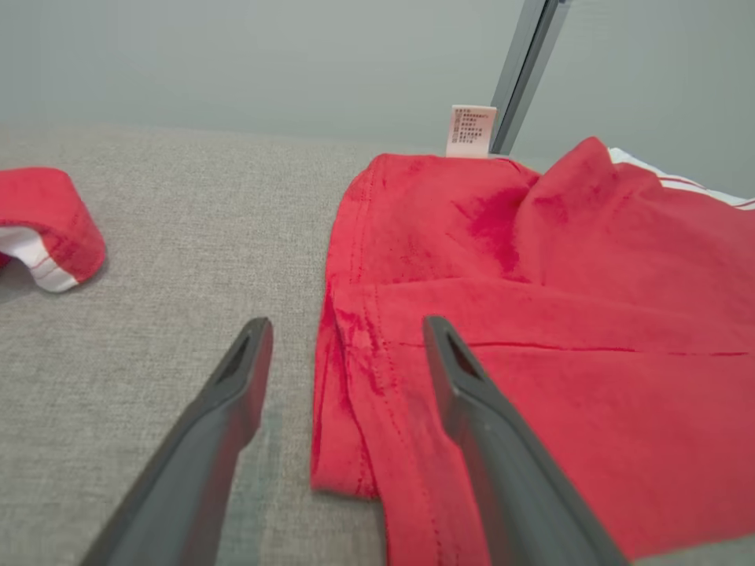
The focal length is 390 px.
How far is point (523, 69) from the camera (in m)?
0.56
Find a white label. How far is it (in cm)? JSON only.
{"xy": [471, 124], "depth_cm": 23.2}
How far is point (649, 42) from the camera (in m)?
0.54
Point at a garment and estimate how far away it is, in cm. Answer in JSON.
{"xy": [705, 370], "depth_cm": 15.3}
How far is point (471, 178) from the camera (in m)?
0.22
